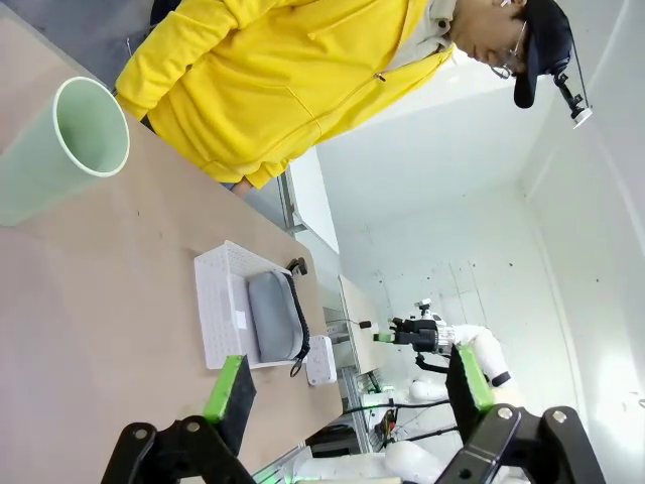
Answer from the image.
How far is pixel [607, 371] from where the picture was taken? Reply in plain English.
Answer: The camera sees pixel [607, 371] at a depth of 234.1 centimeters.
How far is pixel [607, 426] from where the picture was taken? Reply in plain English.
Answer: The camera sees pixel [607, 426] at a depth of 231.6 centimeters.
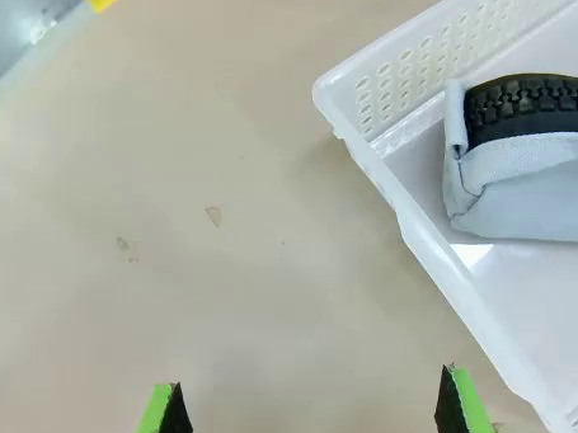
How far is pixel [247, 41] from where the picture was taken? Reply in plain English.
Answer: The camera sees pixel [247, 41] at a depth of 28.4 centimeters.
How far is pixel [529, 107] from where the picture was taken? Reply in plain English.
Answer: The camera sees pixel [529, 107] at a depth of 16.4 centimeters.
